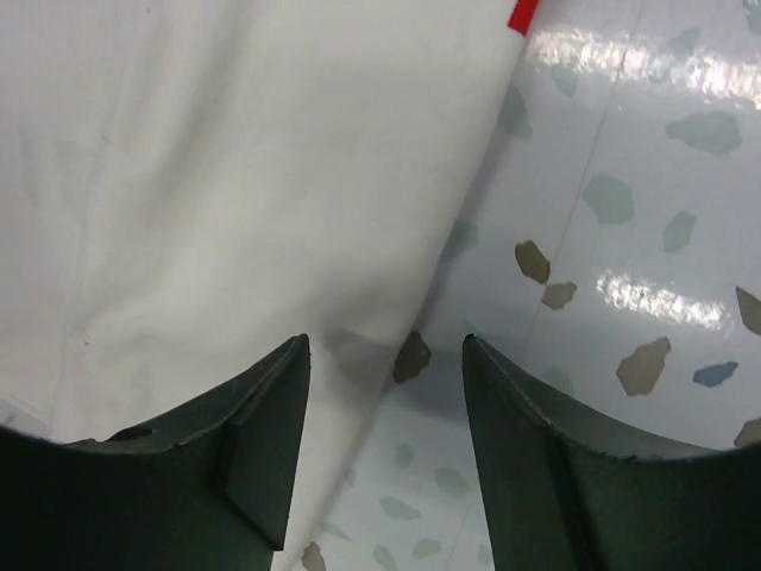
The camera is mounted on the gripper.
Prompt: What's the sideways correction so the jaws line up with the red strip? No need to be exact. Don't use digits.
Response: right three centimetres

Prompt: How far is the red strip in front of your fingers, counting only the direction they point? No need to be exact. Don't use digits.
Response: four centimetres

